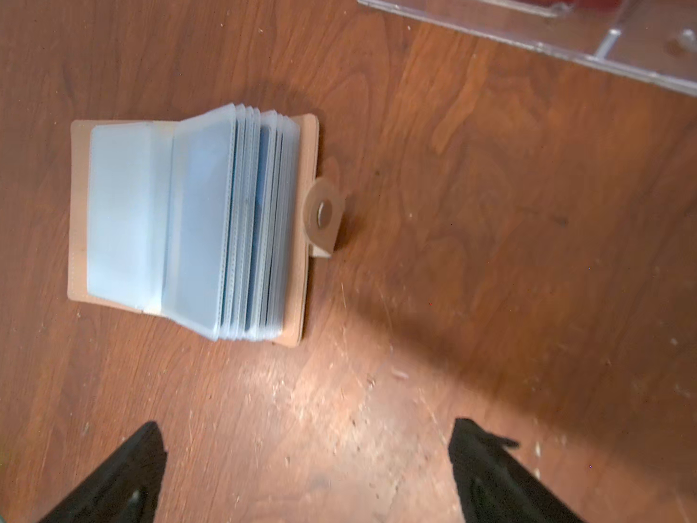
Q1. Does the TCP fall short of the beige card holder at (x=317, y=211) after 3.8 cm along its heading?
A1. Yes.

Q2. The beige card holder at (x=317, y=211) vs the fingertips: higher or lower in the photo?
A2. Higher.

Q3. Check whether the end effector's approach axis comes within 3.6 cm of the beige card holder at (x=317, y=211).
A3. No.

